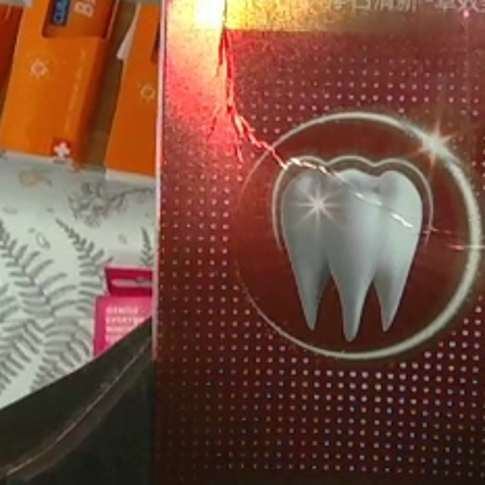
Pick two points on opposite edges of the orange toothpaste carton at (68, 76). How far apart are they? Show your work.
Actual size: about 4.0 cm
Endpoints: (14, 65), (101, 84)
Size in the image = sqrt((101 - 14)^2 + (84 - 65)^2) = 89 px
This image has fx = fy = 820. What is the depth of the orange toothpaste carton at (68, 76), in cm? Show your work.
Depth = focal length * actual size / size in the image = 820 * 4.0 / 89 = 36.9 cm
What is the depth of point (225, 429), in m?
0.112
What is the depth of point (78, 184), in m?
0.422
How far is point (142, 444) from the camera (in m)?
0.104
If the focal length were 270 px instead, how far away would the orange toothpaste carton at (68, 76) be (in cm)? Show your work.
Depth = focal length * actual size / size in the image = 270 * 4.0 / 89 = 12.1 cm
